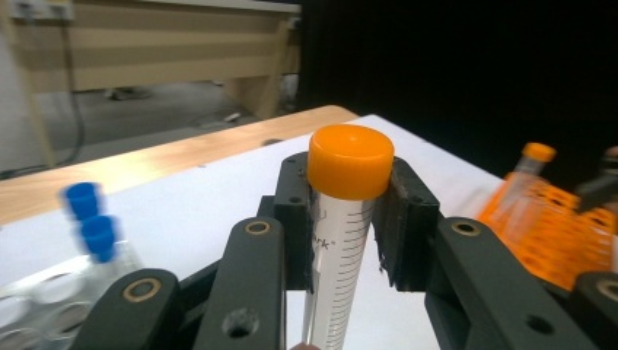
The estimated length of the blue cap seen at <96, 231> is 2.0 cm.
Comparing how far the orange-capped tube seen at <350, 149> and the blue cap seen at <96, 231> are from the camera, the farther is the blue cap.
